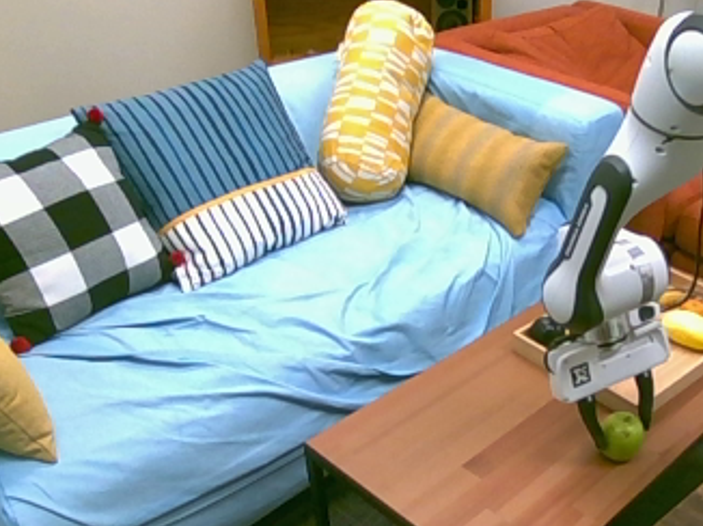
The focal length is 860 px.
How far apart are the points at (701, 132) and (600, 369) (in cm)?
42.4
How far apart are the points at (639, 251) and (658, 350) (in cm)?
22.1
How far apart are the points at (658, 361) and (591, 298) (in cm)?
27.1
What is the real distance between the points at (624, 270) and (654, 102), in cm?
24.4
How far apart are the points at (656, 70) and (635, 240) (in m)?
0.279
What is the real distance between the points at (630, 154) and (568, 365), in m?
0.357
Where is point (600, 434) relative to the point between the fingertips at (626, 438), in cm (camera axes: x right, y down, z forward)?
-4.5, -1.0, -3.5
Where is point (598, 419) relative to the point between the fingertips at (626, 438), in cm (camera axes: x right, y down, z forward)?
-4.9, -3.3, -4.1
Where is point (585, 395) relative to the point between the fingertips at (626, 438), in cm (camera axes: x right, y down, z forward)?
-7.2, -7.0, -6.5
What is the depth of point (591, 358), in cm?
125.6
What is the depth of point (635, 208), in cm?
100.4
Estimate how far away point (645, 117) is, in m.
0.955
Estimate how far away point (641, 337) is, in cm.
128.7
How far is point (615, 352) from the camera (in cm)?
127.2
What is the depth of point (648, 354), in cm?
129.4
